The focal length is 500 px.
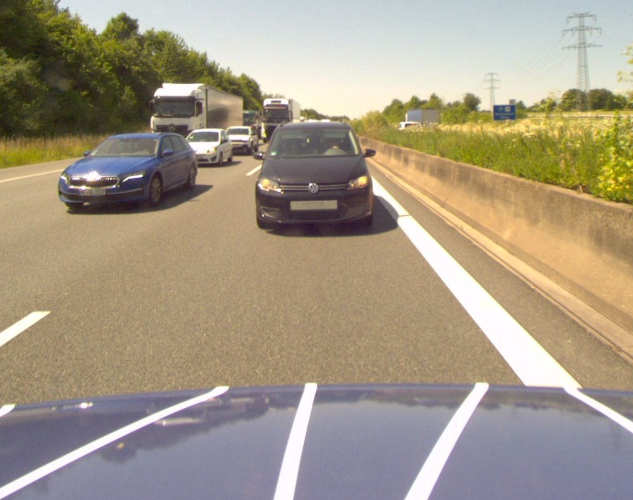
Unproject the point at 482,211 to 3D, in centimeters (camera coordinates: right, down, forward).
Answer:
(245, -60, 754)

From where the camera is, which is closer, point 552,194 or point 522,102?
point 552,194

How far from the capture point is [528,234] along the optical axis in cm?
602

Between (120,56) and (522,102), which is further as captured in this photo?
(522,102)

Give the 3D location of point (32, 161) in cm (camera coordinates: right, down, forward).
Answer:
(-1297, -406, 2260)

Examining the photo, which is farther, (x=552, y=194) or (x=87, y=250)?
(x=87, y=250)

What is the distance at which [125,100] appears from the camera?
47419mm

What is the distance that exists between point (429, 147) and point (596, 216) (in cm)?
756

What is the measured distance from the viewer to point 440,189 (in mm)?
10230

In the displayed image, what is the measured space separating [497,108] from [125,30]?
154ft

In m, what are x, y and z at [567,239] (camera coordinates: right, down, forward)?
(2.46, -0.14, 5.10)

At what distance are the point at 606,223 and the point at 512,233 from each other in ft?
6.45

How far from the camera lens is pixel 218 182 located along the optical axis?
49.7 ft

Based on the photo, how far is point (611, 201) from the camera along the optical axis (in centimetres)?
454

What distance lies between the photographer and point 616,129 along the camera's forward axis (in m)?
5.07

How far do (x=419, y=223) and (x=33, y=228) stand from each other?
6.60 meters

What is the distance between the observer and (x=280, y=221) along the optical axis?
23.0 feet

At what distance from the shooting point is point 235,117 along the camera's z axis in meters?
37.4

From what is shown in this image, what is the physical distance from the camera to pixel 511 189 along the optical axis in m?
6.55

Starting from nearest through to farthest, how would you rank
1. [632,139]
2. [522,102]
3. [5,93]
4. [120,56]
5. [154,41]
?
[632,139] → [5,93] → [120,56] → [522,102] → [154,41]

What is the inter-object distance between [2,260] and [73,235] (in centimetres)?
144

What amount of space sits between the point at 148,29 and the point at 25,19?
4299cm

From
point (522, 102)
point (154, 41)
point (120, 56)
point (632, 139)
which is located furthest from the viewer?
point (154, 41)
